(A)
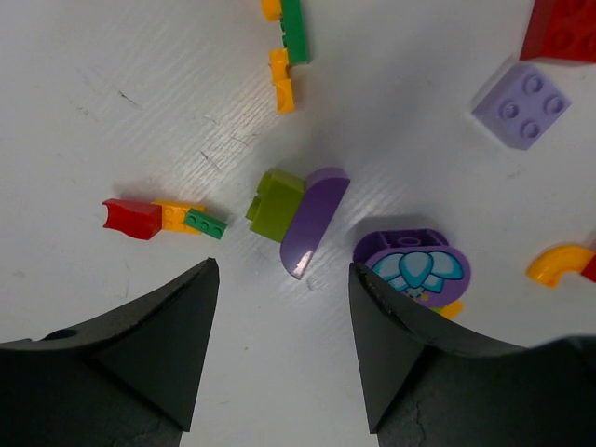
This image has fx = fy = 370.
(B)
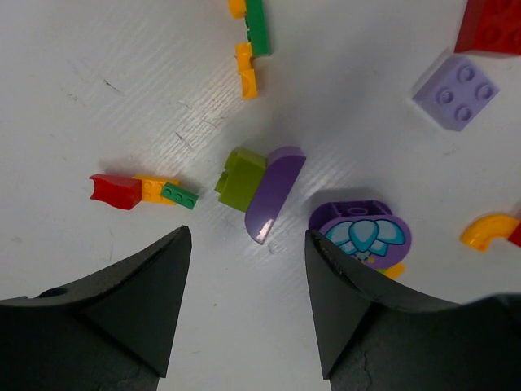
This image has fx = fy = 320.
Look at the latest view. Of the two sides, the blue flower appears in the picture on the right.
